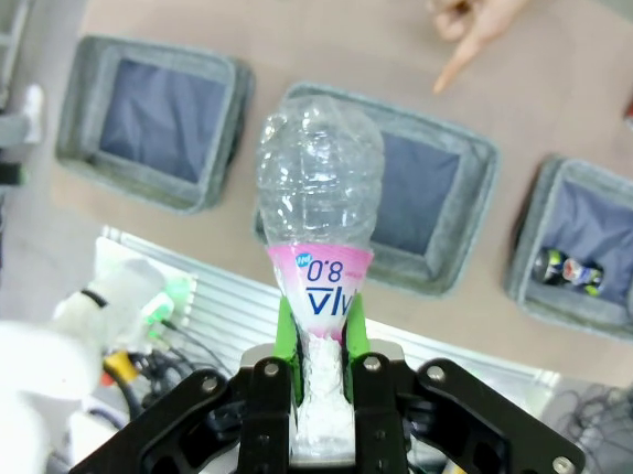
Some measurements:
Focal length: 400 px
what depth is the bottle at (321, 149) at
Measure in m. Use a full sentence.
The bottle at (321, 149) lies at roughly 0.128m from the camera.
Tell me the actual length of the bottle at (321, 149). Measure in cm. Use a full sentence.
The longest measurement of the bottle at (321, 149) is around 7.8cm.
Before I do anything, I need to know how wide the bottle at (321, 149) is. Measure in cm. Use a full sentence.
A grasp on the bottle at (321, 149) requires a jaw opening of about 3.9cm.
